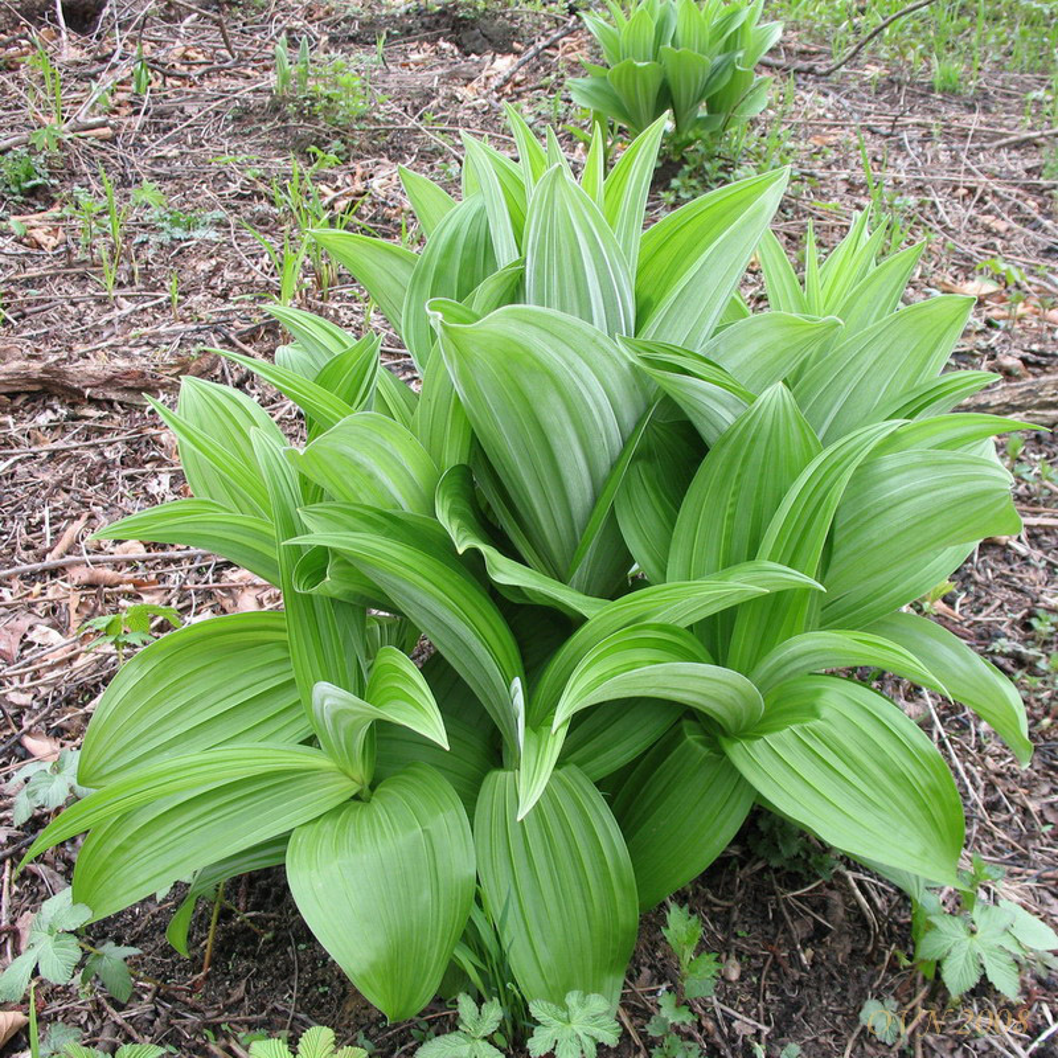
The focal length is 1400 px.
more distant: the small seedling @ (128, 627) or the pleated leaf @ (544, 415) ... The small seedling
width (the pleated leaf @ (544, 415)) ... 12 cm
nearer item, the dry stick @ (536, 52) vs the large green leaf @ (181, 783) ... The large green leaf
